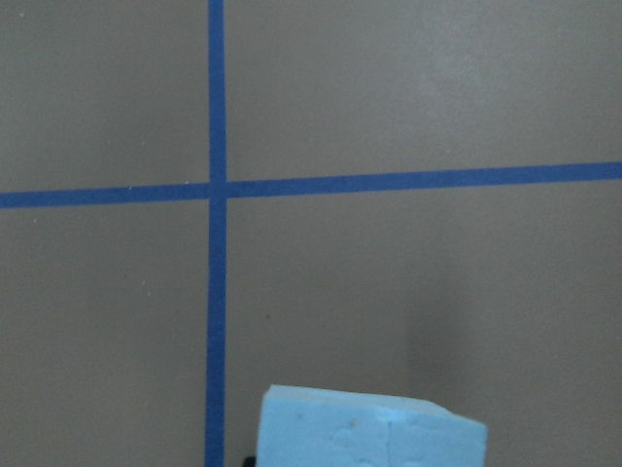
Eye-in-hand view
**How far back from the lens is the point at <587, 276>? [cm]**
23.1 cm.

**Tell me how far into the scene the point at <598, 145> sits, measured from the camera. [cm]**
24.5 cm.

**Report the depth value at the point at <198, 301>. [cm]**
24.3 cm.

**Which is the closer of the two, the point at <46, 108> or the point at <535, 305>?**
The point at <535, 305>.

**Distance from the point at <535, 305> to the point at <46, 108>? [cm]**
30.4 cm.

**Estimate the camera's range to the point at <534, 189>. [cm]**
24.3 cm.

